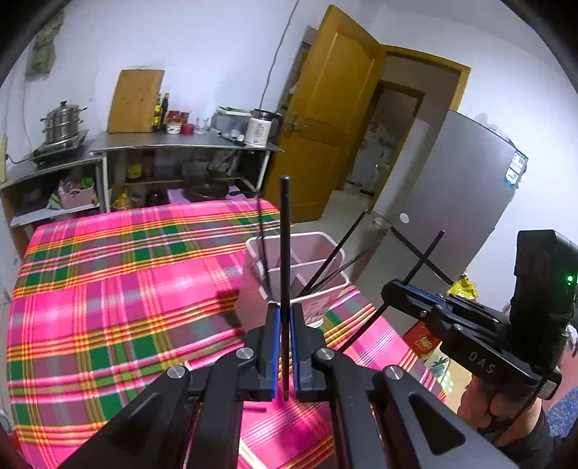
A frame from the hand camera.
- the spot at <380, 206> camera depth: 2.97 m
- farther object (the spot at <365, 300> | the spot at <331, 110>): The spot at <331, 110>
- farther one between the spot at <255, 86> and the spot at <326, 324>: The spot at <255, 86>
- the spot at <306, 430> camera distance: 0.24 m
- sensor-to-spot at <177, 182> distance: 1.37 m
